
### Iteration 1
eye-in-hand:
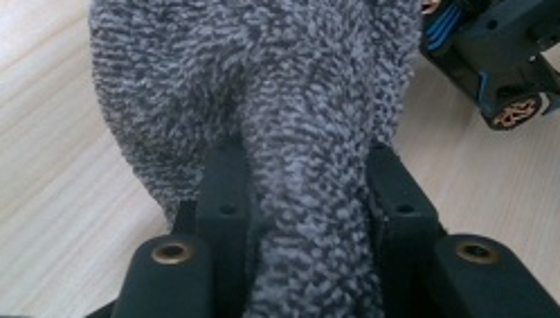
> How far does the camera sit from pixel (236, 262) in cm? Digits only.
7.5

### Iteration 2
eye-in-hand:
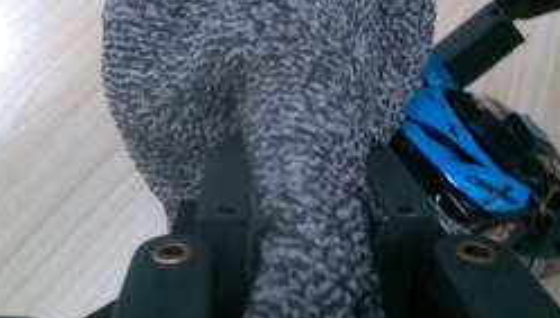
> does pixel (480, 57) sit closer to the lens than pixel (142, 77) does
No
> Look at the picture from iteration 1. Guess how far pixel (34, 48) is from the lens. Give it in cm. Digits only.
21.0
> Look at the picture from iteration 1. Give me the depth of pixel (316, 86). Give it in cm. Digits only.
8.8
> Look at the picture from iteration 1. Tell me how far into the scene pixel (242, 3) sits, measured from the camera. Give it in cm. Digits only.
9.3
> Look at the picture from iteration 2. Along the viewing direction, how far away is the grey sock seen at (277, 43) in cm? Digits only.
9.1
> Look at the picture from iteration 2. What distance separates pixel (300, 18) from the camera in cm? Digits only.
9.1
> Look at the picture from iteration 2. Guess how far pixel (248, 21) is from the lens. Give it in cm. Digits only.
9.2
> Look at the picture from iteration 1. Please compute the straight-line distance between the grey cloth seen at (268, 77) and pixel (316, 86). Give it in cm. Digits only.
0.9
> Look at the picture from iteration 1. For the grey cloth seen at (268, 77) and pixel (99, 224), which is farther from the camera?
pixel (99, 224)
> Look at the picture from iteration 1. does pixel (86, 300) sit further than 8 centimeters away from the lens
Yes
